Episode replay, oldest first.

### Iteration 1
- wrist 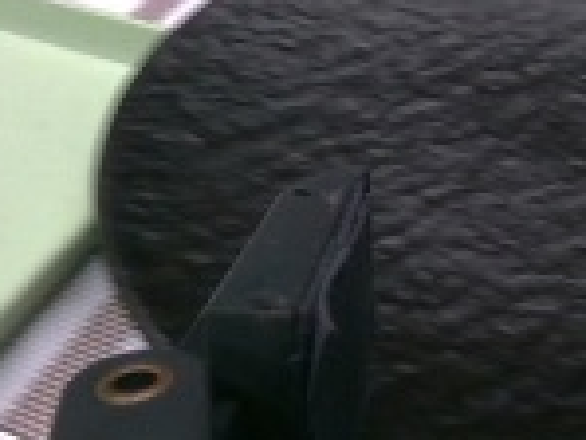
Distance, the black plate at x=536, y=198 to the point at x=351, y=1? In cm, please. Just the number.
9.2


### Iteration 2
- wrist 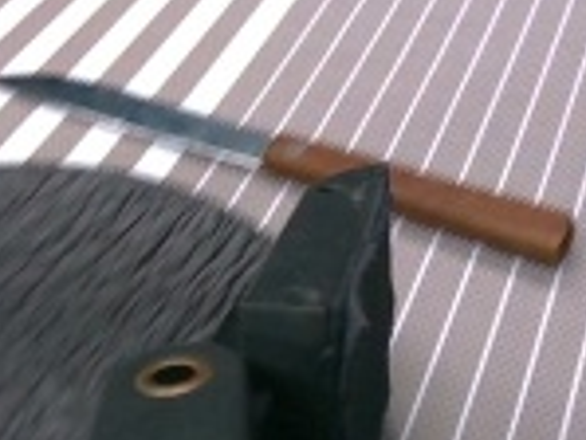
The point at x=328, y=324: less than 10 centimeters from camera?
yep

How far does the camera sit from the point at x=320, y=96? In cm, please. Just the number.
29.9

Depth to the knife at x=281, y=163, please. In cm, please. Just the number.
27.1

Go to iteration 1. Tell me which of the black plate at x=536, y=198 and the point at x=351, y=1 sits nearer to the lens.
black plate at x=536, y=198

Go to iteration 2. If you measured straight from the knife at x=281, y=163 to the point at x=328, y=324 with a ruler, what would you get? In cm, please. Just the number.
20.1

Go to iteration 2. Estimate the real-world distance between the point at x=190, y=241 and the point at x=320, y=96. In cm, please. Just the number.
8.6

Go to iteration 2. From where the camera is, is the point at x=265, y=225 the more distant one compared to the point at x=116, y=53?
nope

